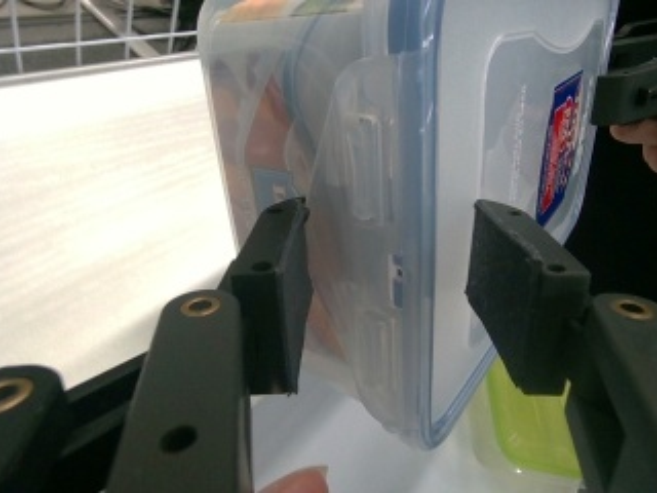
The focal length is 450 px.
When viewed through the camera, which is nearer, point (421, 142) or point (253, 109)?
point (421, 142)

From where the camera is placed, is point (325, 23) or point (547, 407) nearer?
point (325, 23)

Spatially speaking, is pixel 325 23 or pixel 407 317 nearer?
pixel 325 23

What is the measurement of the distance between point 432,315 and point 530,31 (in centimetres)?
10.7

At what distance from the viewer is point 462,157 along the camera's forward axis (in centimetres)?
12.4

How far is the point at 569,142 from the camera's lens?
205 millimetres

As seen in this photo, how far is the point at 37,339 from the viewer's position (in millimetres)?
317

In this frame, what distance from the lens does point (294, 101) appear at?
0.13 meters

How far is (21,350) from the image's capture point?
0.31 meters

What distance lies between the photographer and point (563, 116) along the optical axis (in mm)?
194

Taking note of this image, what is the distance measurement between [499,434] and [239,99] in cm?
33.8

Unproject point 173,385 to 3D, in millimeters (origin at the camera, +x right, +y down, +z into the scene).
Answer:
(-21, 19, 62)

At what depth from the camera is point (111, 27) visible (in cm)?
174.0

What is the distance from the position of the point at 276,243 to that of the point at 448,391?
9.8 centimetres

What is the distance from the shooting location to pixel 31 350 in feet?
1.02

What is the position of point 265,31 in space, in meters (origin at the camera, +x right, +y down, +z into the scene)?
(-0.017, -0.058, 0.123)

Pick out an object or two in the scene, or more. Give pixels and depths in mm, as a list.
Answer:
- container [368,155]: 110 mm

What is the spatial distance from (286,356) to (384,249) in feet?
0.15
